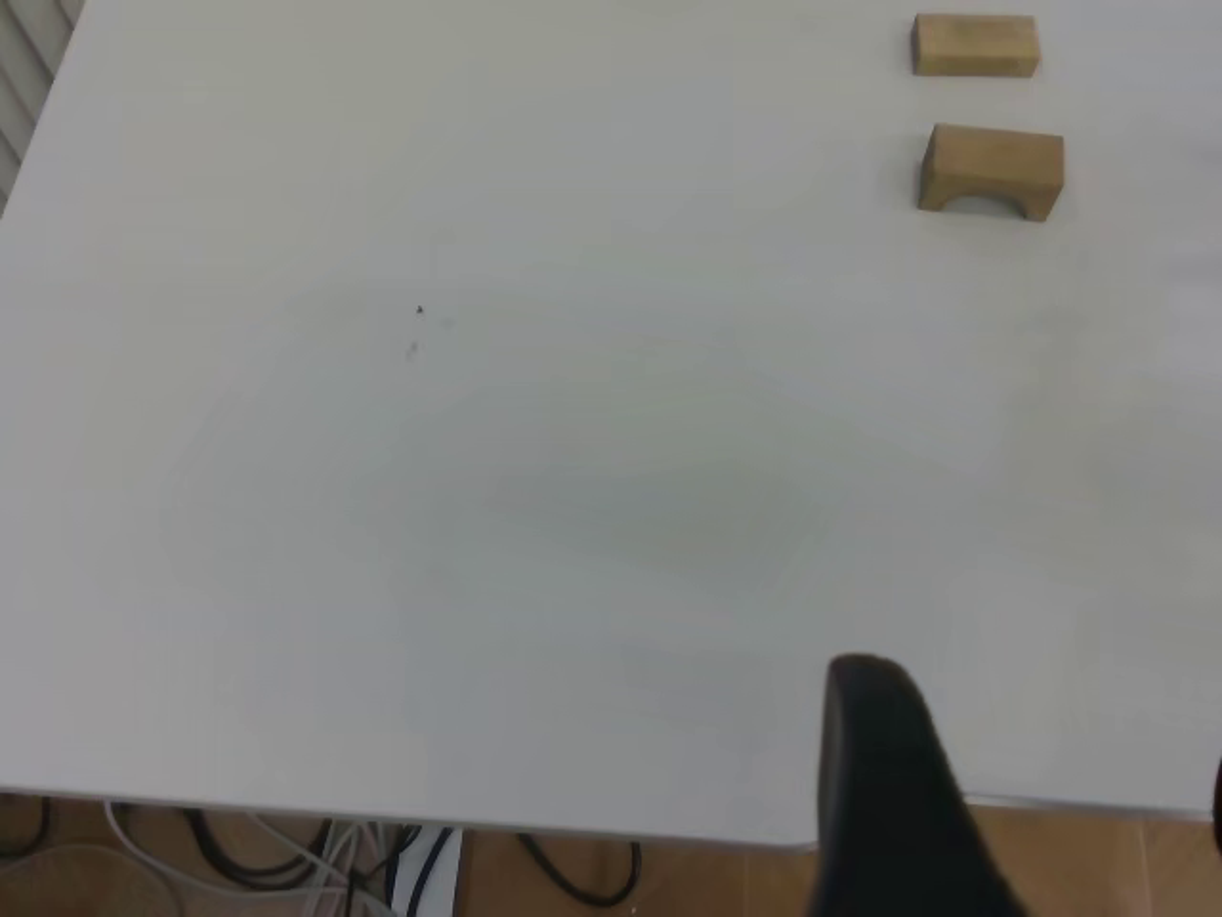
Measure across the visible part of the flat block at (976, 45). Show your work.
Physical size ≈ 6.2 cm
Opposite edges: (913, 44), (1039, 47)
Size in the image = √((1039 - 913)² + (47 - 44)²) = 126 px
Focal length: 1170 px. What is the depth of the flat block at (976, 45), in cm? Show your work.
Distance = focal length · physical size / size in the image = 1170 · 6.2 / 126 = 57.6 cm
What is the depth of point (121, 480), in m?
0.513
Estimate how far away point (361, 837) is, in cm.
140.0
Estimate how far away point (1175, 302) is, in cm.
54.1
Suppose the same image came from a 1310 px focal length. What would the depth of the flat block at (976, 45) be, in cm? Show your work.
Distance = focal length · physical size / size in the image = 1310 · 6.2 / 126 = 64.5 cm
